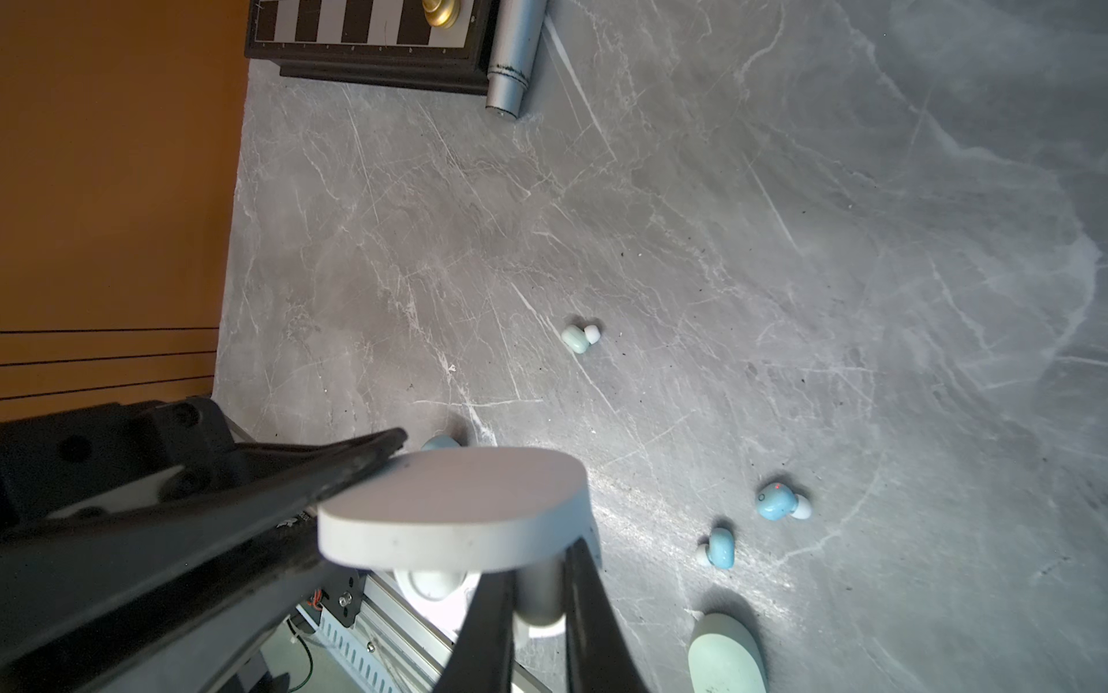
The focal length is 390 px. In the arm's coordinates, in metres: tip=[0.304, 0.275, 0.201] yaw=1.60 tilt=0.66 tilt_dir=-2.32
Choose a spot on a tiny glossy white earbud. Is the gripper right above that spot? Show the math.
Tiny glossy white earbud: pixel (540, 599)
Spot straight below the gripper: (670, 410)
Error right in the picture: about 0.007 m (as if seen from straight overhead; perspective puts the point's pixel left of the landing spot)
Error up in the picture: about 0.000 m
Picture right, in the arm's axes = (cos(yaw), sin(yaw)) = (cos(1.60), sin(1.60)) = (-0.029, 1.000)
Picture up, in the arm's axes = (-sin(yaw), cos(yaw)) = (-1.000, -0.029)
Move = error right * picture right + error up * picture up = 0.007 * (-0.029, 1.000) + 0.000 * (-1.000, -0.029) = (0.000, 0.007) m
Target = tip + move = (0.304, 0.275) + (0.000, 0.007) = (0.304, 0.282) m
Distance to move = sqrt(0.000^2 + 0.007^2) = 0.007 m
Lined up (within 0.02 m)? 0.007 < 0.02, so yes
